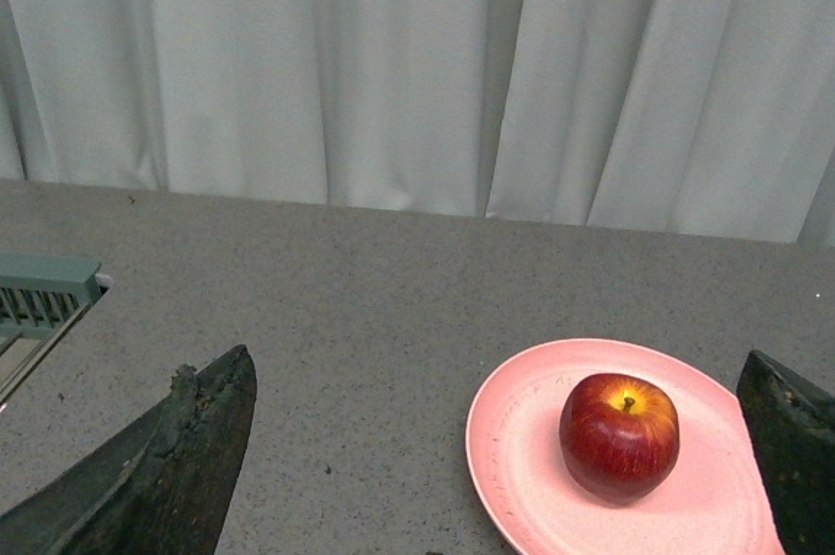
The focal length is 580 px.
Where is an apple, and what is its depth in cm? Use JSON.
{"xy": [620, 433], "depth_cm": 35.8}
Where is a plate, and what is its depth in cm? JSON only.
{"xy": [527, 471], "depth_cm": 40.7}
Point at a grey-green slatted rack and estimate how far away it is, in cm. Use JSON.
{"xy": [26, 304], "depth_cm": 60.3}
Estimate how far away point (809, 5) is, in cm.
57.6
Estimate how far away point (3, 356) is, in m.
0.567
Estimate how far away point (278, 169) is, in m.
0.715
